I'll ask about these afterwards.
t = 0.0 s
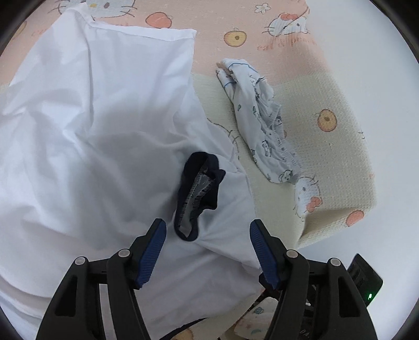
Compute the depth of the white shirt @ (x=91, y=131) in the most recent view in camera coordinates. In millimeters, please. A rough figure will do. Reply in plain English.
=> 122 millimetres from the camera.
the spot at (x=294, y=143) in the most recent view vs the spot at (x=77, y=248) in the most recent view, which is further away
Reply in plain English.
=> The spot at (x=294, y=143) in the most recent view is farther.
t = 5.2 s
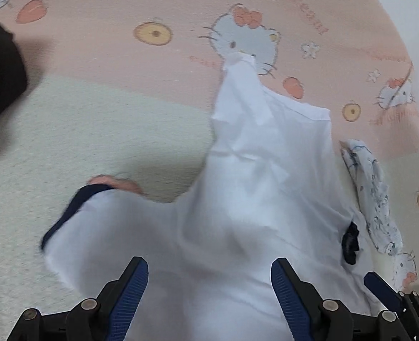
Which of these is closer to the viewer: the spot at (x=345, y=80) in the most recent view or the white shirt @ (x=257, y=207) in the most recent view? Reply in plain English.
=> Should be the white shirt @ (x=257, y=207) in the most recent view.
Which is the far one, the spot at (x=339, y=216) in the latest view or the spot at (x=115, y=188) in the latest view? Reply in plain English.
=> It's the spot at (x=339, y=216) in the latest view.
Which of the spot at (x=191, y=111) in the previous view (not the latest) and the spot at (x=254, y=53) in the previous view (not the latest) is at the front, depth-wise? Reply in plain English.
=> The spot at (x=191, y=111) in the previous view (not the latest) is the nearer one.
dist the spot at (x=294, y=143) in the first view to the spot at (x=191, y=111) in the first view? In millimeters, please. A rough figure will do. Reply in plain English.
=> Around 324 millimetres.
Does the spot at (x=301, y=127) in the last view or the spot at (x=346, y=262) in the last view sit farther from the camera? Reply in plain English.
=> The spot at (x=301, y=127) in the last view is the farther one.
